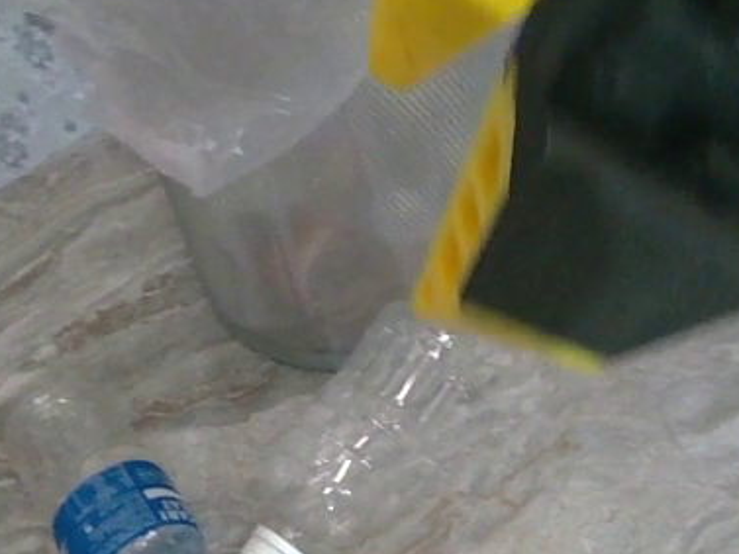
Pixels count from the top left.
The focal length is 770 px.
Give the depth of pixel 608,55 relative to the camera.
Answer:
Roughly 10.8 cm.
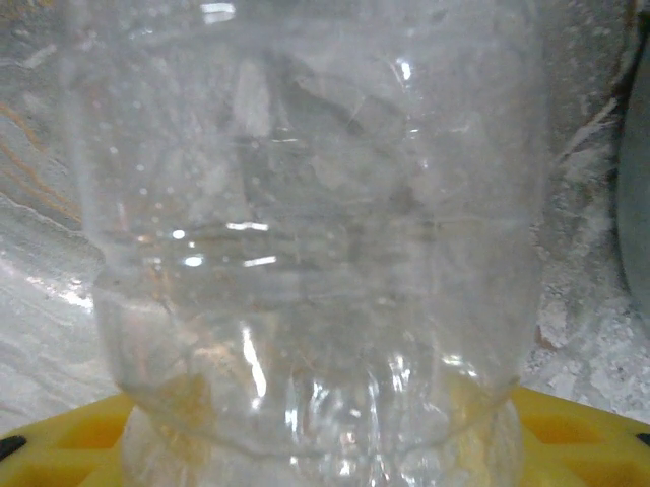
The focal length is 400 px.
Give the depth of pixel 330,87 relative to the camera.
Answer:
Roughly 10.2 cm.
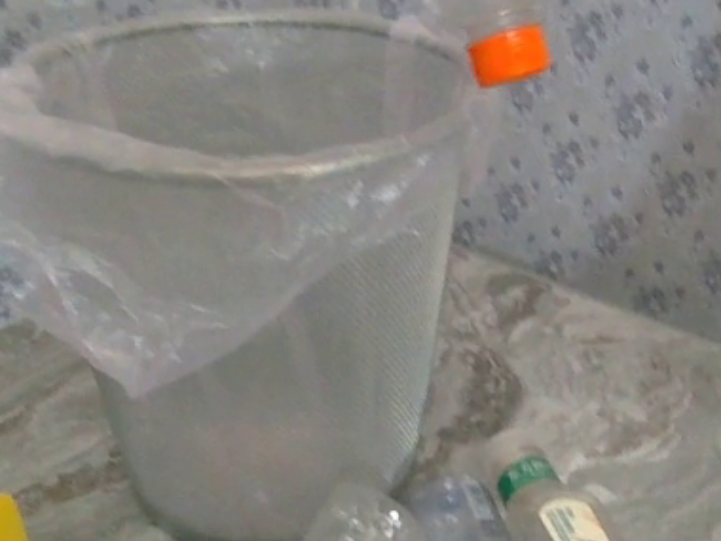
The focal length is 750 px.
Give the depth of pixel 649,179 relative to the camera.
Answer:
Roughly 71.3 cm.
